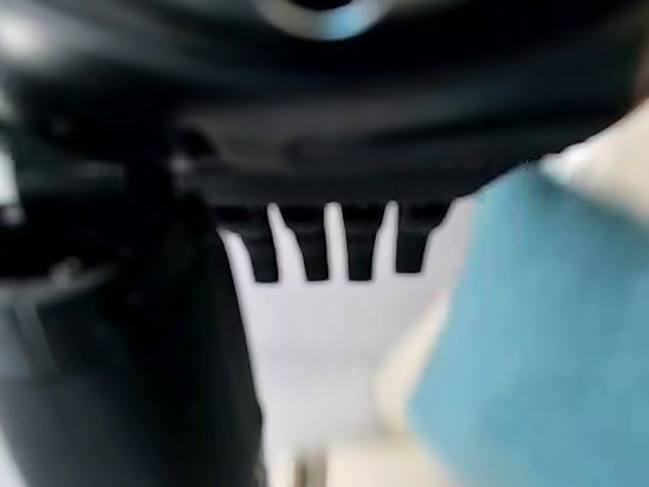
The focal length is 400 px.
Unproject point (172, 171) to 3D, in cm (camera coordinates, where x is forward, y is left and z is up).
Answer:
(6.5, 2.3, 1.1)

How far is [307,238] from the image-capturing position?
12.3 cm

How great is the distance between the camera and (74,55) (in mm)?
52

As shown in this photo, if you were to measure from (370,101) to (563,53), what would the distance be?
2.4cm

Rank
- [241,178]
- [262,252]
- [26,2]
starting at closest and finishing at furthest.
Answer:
[26,2], [241,178], [262,252]

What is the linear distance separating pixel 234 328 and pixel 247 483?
32 mm

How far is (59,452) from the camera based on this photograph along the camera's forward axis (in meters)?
0.06

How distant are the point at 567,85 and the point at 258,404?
0.258 ft

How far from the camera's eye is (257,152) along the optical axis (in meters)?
0.06

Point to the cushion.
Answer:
(598, 374)

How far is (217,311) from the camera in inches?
2.70

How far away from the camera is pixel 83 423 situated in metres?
0.06

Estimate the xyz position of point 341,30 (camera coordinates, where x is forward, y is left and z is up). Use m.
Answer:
(0.050, -0.002, 0.025)

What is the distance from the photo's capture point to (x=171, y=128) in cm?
5.8

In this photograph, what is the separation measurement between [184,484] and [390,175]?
6.2cm

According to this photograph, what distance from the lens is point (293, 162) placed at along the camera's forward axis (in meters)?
0.07

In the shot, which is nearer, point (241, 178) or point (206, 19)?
point (206, 19)

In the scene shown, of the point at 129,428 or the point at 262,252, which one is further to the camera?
the point at 262,252
